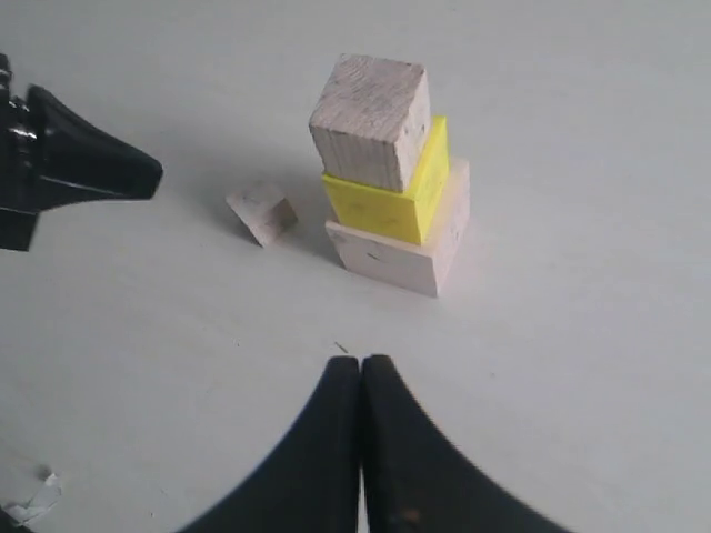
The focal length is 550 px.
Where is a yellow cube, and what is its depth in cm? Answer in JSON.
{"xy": [381, 211], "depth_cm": 33.9}
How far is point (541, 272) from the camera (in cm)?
42.2
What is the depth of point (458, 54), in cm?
53.1
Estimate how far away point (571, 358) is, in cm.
39.0
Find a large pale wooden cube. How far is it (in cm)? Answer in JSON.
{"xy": [413, 267], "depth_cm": 38.8}
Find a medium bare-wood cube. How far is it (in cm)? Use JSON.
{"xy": [371, 119], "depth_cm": 27.7}
